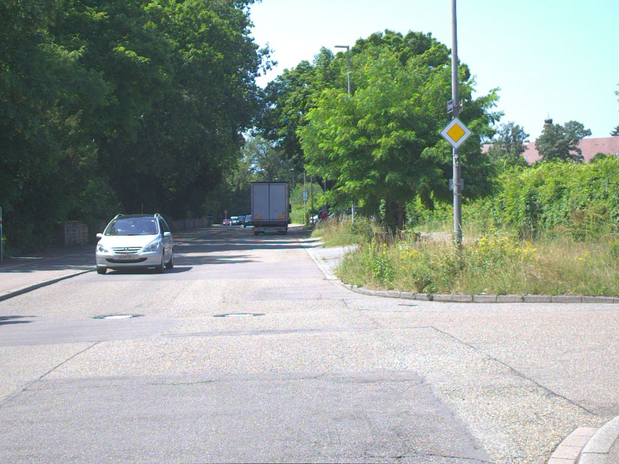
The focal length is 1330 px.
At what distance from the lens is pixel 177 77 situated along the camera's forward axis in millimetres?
63600

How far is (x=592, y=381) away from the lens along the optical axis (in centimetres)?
1083

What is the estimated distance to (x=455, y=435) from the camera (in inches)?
333

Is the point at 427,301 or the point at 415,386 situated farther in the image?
the point at 427,301

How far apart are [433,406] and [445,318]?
27.6 feet

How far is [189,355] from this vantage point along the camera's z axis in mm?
13687

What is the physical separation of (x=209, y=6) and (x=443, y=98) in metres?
30.6

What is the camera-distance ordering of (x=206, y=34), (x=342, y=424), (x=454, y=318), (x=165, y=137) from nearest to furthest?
(x=342, y=424), (x=454, y=318), (x=206, y=34), (x=165, y=137)

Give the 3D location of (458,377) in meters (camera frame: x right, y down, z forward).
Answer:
(1.27, 1.23, 11.35)

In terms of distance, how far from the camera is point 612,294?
65.0 feet

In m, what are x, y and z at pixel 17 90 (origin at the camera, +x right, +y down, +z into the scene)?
(-9.16, -4.41, 41.37)

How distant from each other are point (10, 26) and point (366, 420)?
36.1 metres

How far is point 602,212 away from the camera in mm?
33036

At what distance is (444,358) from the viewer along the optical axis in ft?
42.0

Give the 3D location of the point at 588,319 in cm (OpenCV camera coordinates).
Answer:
(354, 110, 1689)

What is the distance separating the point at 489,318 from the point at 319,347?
4.29 m

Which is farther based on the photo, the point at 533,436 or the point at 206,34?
the point at 206,34

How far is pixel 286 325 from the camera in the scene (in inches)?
701

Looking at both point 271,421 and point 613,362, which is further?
point 613,362

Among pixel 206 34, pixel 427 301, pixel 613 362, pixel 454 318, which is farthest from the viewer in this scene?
pixel 206 34

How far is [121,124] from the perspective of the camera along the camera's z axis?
6156 cm

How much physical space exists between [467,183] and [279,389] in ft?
104

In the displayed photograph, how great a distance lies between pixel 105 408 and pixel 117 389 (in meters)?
1.16
